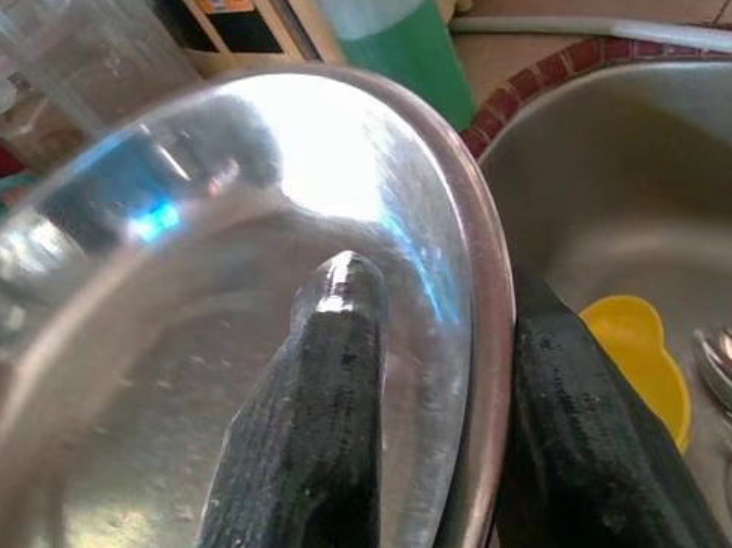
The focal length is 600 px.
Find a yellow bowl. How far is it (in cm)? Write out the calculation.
Position in the image: (625, 324)
Opposite edges: (605, 297), (691, 410)
Size in pixels = sqrt((691 - 605)**2 + (410 - 297)**2) = 142 px
Physical size ~ 8.1 cm
Depth = focal length * physical size / size in pixels = 600 * 8.1 / 142 = 34.2 cm
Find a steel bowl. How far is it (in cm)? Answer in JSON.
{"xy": [91, 354], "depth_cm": 18.7}
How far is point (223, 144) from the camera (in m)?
0.17
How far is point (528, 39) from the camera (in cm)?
39.6
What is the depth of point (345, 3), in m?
0.30
